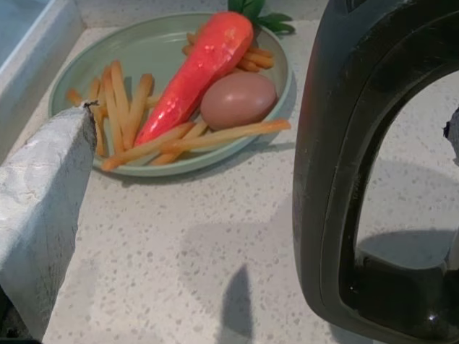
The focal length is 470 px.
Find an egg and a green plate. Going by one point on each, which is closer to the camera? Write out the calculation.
Egg: pixel (237, 102), depth ≈ 34.3 cm
Green plate: pixel (147, 44), depth ≈ 45.2 cm
Depths: 34.3 < 45.2
Closer: egg
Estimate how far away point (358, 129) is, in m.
0.113
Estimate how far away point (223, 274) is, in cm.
28.8
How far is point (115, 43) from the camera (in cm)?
44.3
